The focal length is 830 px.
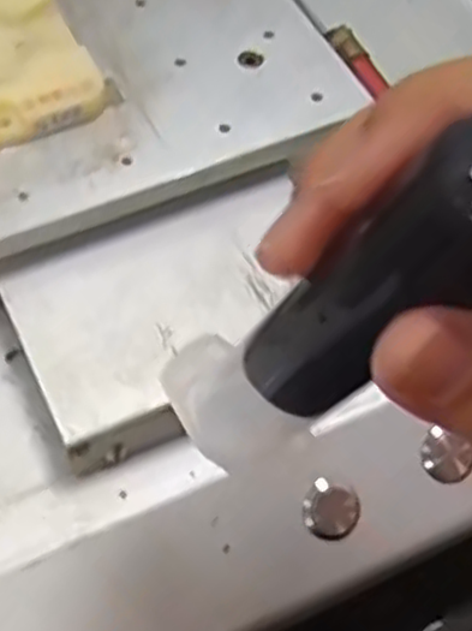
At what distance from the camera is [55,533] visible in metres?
0.268

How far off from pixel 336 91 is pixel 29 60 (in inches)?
4.69

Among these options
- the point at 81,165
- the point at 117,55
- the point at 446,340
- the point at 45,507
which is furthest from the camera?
the point at 117,55

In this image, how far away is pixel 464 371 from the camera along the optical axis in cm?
13.0

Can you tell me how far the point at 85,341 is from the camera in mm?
283

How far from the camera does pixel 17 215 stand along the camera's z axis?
289 mm

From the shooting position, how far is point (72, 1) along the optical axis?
1.147 feet

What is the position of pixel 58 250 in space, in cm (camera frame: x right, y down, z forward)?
(-6.4, -2.3, 29.9)

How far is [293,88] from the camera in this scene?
0.329 m

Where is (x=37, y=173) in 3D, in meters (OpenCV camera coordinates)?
(-0.071, -0.051, 0.299)

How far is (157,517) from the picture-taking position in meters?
0.274

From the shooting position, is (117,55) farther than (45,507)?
Yes

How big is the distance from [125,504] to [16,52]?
179 mm

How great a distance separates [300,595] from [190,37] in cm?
22.1

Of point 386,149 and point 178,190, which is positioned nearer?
point 386,149

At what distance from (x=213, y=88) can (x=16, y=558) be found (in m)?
0.191

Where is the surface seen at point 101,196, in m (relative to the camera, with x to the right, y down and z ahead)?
(-0.048, -0.042, 0.294)

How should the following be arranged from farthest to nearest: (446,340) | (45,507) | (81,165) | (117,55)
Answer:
(117,55)
(81,165)
(45,507)
(446,340)

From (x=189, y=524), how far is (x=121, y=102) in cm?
16.0

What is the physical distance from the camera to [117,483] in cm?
27.7

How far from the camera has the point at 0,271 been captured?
0.969 feet

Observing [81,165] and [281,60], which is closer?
[81,165]

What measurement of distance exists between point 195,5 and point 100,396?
7.06 inches
